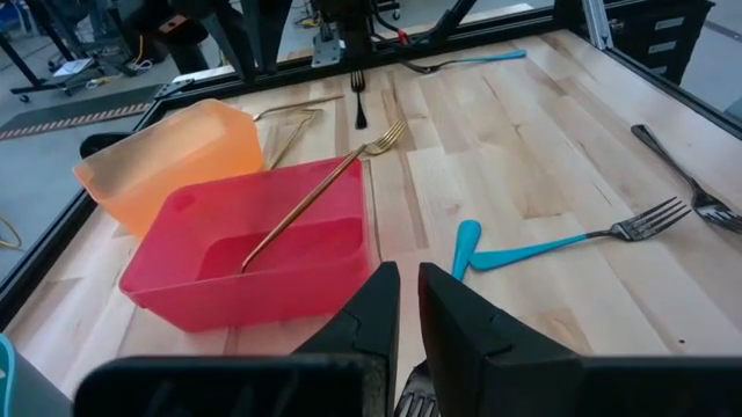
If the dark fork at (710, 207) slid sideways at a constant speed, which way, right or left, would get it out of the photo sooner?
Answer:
Right.
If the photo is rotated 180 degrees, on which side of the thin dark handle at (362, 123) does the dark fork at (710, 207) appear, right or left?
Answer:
Left.
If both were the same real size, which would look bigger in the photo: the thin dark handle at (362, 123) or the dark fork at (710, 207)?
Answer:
The dark fork.
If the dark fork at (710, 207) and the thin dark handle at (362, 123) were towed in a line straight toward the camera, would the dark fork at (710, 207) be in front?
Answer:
Yes.
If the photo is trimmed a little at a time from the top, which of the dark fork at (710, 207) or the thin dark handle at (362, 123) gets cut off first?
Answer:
The thin dark handle.
